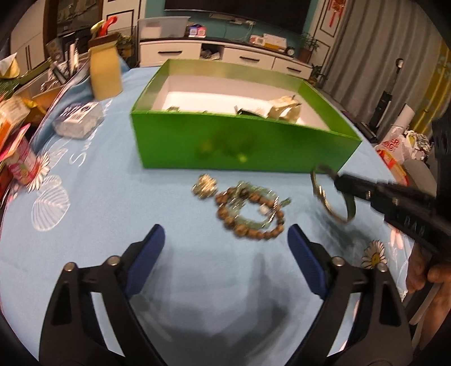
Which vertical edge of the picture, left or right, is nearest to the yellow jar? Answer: left
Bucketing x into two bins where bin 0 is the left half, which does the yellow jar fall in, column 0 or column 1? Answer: column 0
